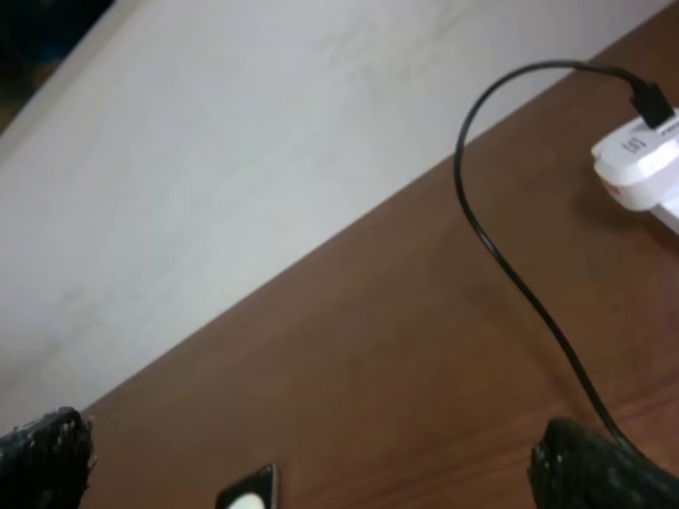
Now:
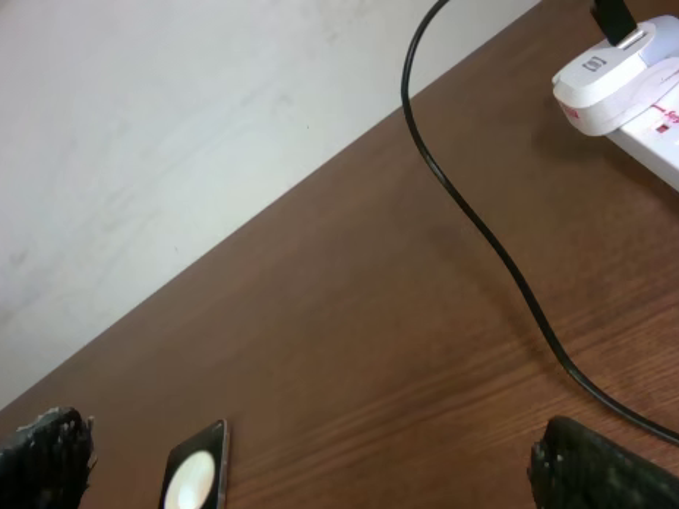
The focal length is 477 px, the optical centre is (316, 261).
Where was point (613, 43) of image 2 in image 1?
[652, 126]
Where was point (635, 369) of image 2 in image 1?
out of view
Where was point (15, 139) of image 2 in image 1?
[79, 186]
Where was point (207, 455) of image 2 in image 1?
[256, 498]
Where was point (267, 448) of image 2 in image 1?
[315, 495]
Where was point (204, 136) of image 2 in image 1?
[252, 187]
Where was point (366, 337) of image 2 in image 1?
[412, 390]
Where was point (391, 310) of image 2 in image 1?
[437, 366]
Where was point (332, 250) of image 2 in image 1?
[376, 302]
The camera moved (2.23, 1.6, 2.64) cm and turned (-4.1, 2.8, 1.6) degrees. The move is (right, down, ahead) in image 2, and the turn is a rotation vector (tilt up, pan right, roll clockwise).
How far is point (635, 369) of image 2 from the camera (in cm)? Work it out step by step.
Match in image 1: out of view, so can't triangulate
Depth ≈ 21.8 cm
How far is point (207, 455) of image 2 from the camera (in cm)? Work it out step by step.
Match in image 1: (256, 498)
Lens distortion: small
Without the rotation = (256, 498) rotated by (4.1, -2.8, -1.6) degrees = (241, 460)
Parallax in x = 241 - 207 = 34 px
Pixels from centre = 241 - 316 = -75 px
Depth = (focal length * move right - pixels from centre * move ahead) / parallax = (477 * 2.23 - (-75) * 2.64) / 34 = (1063.71 - (-198)) / 34 = 1261.71 / 34 = 37.1 cm
